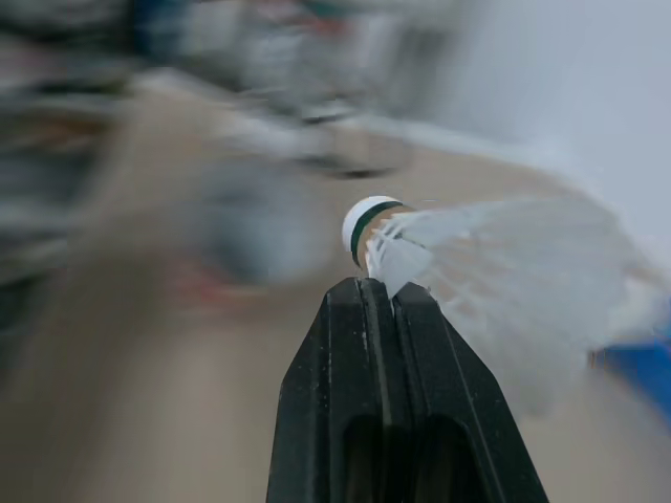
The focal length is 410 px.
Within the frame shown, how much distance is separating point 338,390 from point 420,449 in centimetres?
1.5

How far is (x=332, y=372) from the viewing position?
61mm

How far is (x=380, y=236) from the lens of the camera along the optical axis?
10.3 centimetres

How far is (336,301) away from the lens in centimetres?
7.6

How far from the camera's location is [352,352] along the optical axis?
0.211 ft

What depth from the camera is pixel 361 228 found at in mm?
114

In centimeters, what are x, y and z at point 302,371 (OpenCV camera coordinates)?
(-0.5, 1.8, 6.4)

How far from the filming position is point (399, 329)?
0.228ft

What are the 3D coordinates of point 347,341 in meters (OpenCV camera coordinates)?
(0.002, 0.014, 0.066)

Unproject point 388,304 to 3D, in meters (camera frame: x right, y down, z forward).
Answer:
(0.010, 0.009, 0.077)

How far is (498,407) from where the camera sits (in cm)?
5.9

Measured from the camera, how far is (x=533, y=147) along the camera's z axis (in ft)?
2.729

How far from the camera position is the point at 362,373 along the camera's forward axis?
0.200ft
